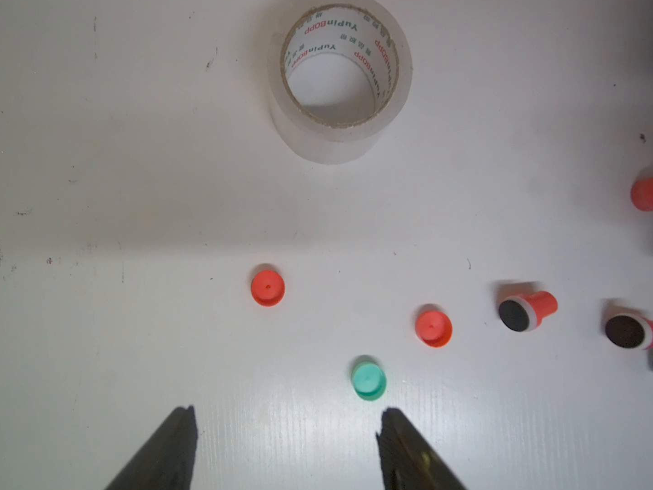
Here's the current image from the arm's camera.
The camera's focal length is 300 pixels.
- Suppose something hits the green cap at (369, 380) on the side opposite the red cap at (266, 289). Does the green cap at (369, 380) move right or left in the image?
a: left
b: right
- a
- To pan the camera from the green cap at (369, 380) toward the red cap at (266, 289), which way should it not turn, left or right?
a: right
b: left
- a
